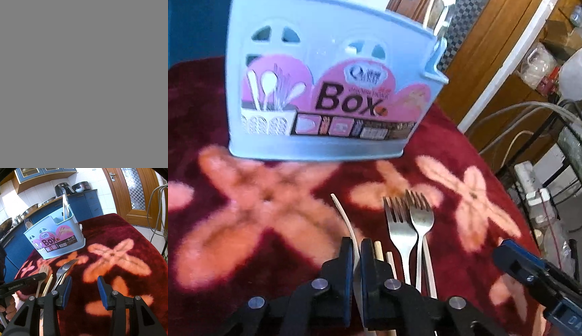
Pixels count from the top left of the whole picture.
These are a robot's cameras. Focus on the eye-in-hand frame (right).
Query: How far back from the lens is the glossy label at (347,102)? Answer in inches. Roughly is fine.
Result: 6in
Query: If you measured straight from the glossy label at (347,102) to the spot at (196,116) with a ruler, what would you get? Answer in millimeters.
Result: 176mm
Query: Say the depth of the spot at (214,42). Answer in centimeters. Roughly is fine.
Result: 40cm
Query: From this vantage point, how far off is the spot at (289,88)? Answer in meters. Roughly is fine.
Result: 0.13m
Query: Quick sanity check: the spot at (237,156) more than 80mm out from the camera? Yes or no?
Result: yes
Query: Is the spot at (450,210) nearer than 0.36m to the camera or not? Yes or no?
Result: yes
